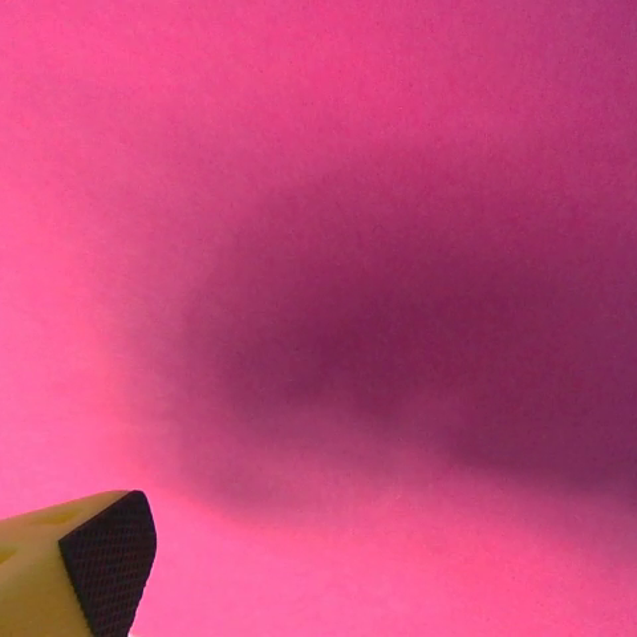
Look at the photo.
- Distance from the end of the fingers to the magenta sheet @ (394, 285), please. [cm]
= 4.4
